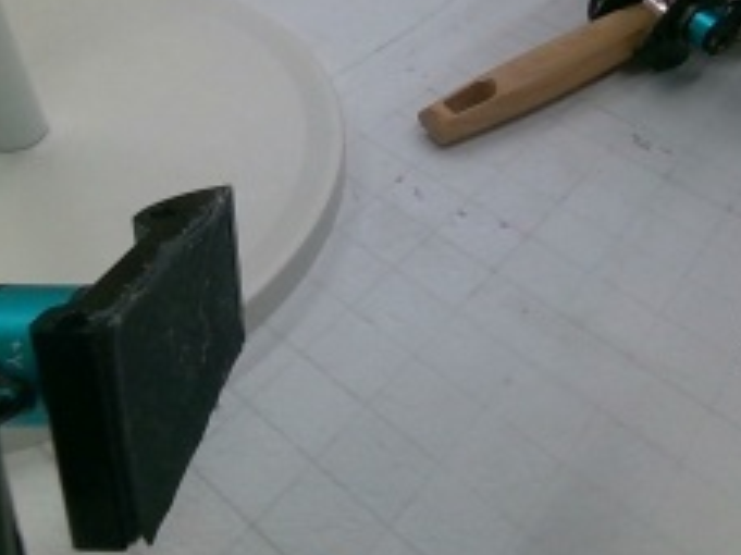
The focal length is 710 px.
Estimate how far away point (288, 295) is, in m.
0.20
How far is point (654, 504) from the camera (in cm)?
16.8
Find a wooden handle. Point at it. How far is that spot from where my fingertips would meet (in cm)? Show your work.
Where the fingertips would meet: at (493, 234), depth ≈ 11.2 cm
Wooden handle: at (556, 70), depth ≈ 27.2 cm
Ahead = object depth - fingertip depth = 27.2 - 11.2 = 16.0 cm
Right of the fingertips ≈ 4.0 cm
Down from the fingertips ≈ -5.4 cm
Distance = √(ahead² + right² + down²) = √(16.0² + 4.0² + (-5.4)²) = 17.4 cm
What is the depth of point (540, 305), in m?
0.21
